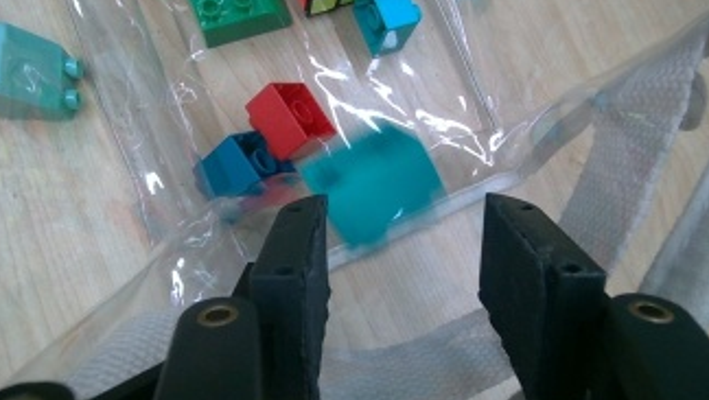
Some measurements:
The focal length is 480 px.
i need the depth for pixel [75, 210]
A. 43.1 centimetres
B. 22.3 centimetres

B

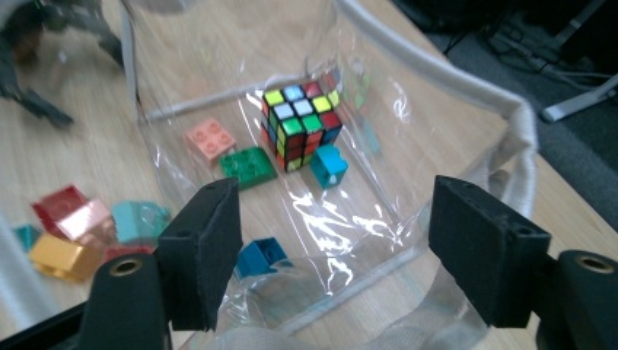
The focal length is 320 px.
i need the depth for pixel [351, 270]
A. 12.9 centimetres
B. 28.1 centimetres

B

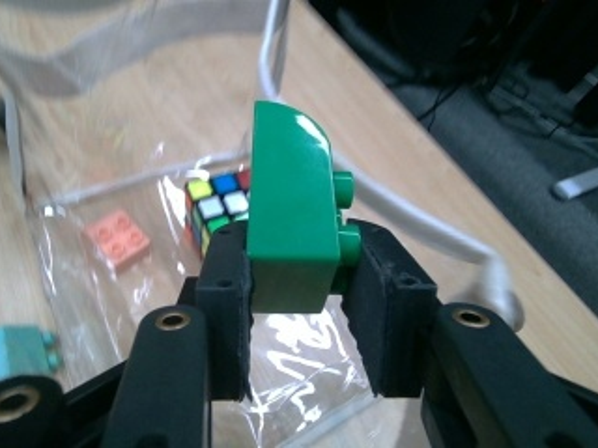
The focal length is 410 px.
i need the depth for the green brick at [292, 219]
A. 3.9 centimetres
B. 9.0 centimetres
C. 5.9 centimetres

B

